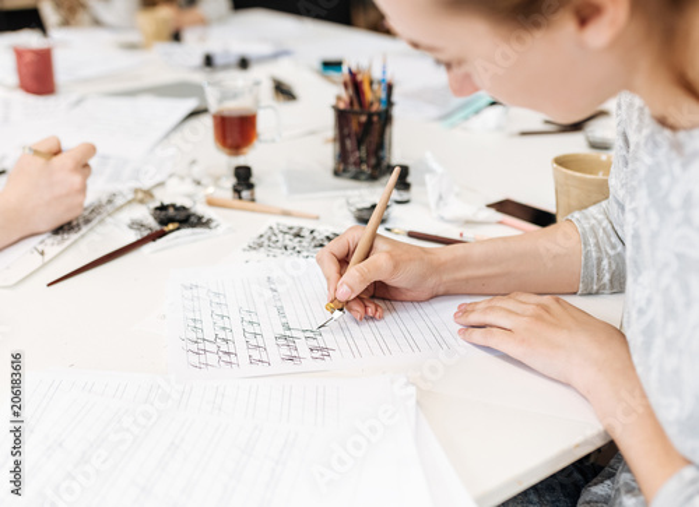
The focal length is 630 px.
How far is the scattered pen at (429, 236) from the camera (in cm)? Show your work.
Edge pixels: (384, 228), (465, 242)
Real size parallel to the image plane ≈ 13.0 cm
Size in pixels = sqrt((465 - 384)^2 + (242 - 228)^2) = 82 px
Depth = focal length * real size / size in pixels = 630 * 13.0 / 82 = 99.9 cm
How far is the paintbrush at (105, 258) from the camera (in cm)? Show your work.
Edge pixels: (46, 286), (179, 224)
Real size parallel to the image plane ≈ 21.8 cm
Size in pixels = sqrt((179 - 46)^2 + (286 - 224)^2) = 147 px
Depth = focal length * real size / size in pixels = 630 * 21.8 / 147 = 93.4 cm
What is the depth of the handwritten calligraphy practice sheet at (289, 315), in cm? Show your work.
Edge pixels: (167, 341), (454, 326)
Real size parallel to the image plane ≈ 35.2 cm
Size in pixels = sqrt((454 - 167)^2 + (341 - 326)^2) = 287 px
Depth = focal length * real size / size in pixels = 630 * 35.2 / 287 = 77.3 cm
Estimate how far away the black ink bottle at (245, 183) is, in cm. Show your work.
Edge pixels: (242, 164), (244, 200)
Real size parallel to the image plane ≈ 6.5 cm
Size in pixels = sqrt((244 - 242)^2 + (200 - 164)^2) = 36 px
Depth = focal length * real size / size in pixels = 630 * 6.5 / 36 = 113.8 cm
